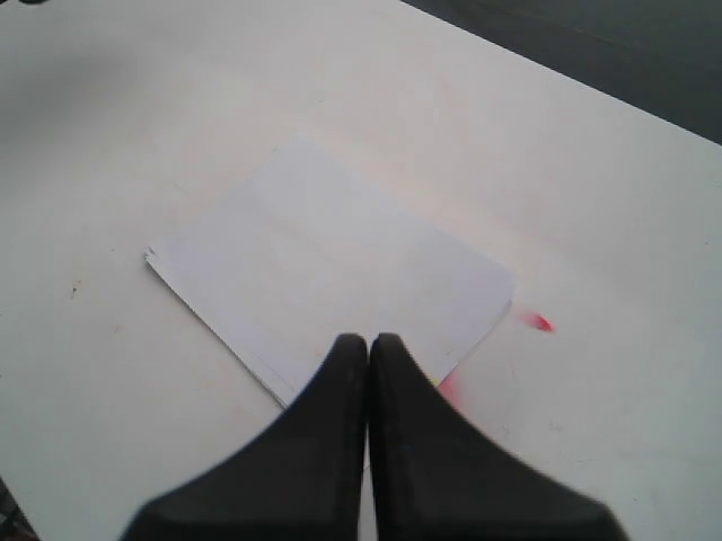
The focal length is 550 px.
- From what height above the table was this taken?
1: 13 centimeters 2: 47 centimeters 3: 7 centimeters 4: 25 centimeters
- 2
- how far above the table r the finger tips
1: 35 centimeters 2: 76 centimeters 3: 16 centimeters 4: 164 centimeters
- 1
